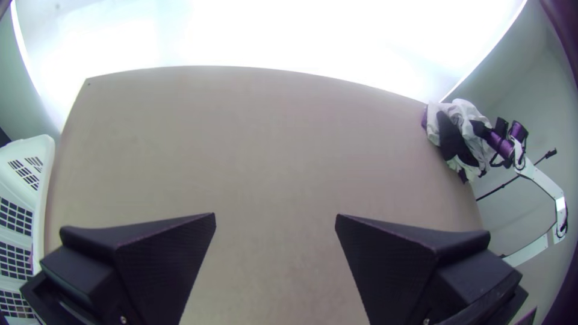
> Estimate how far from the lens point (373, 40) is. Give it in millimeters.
Approx. 535 millimeters.
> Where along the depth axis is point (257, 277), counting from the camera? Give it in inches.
Approx. 9.7 inches.
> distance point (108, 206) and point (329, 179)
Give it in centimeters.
Approx. 35.8 centimeters.
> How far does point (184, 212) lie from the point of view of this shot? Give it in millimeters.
Approx. 259 millimeters.
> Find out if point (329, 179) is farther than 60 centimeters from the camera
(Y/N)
N.
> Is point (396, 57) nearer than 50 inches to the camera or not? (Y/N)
Y.
